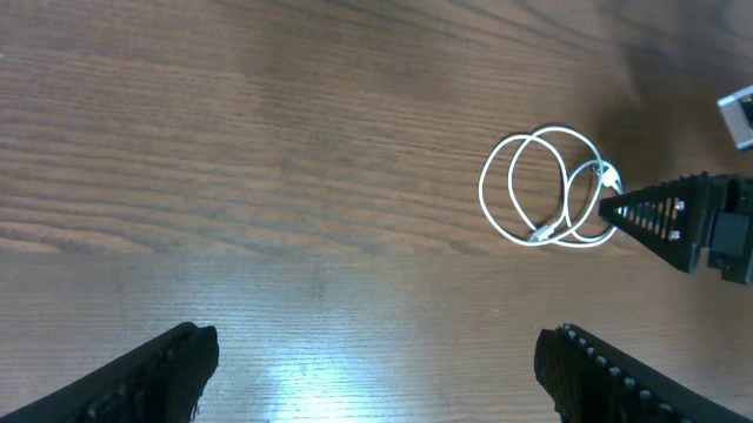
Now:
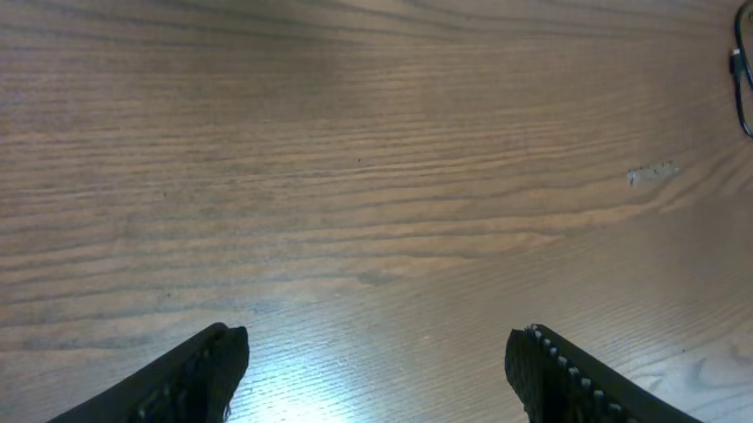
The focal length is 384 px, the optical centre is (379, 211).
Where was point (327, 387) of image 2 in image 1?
[406, 329]
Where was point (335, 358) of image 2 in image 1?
[417, 307]
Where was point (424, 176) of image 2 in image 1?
[522, 170]
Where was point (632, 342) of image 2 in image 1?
[684, 370]
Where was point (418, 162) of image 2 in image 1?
[519, 157]
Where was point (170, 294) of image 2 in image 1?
[304, 219]
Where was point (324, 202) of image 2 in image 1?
[436, 173]
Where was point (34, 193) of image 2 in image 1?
[228, 118]
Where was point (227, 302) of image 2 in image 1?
[344, 237]
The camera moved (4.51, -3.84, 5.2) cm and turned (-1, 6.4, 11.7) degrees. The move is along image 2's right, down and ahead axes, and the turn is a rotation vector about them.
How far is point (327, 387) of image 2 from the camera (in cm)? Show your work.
In image 1: (406, 329)
Lens distortion: small
Without the rotation = (406, 329) rotated by (1, -6.4, -11.7) degrees = (386, 318)
Shift in y = 318 - 387 = -69 px
Pixels from centre = 318 - 211 = 107 px
Depth = (focal length × move down - pixels from centre × move ahead) / shift = (384 × (-3.84) - 107 × 5.2) / (-69) = (-1474.56 - 556.4) / (-69) = -2030.96 / (-69) = 29.4 cm
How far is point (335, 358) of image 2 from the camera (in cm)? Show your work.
In image 1: (417, 307)
Lens distortion: small
Without the rotation = (417, 307) rotated by (1, -6.4, -11.7) degrees = (392, 294)
Shift in y = 294 - 358 = -64 px
Pixels from centre = 294 - 211 = 83 px
Depth = (focal length × move down - pixels from centre × move ahead) / shift = (384 × (-3.84) - 83 × 5.2) / (-64) = (-1474.56 - 431.6) / (-64) = -1906.16 / (-64) = 29.8 cm
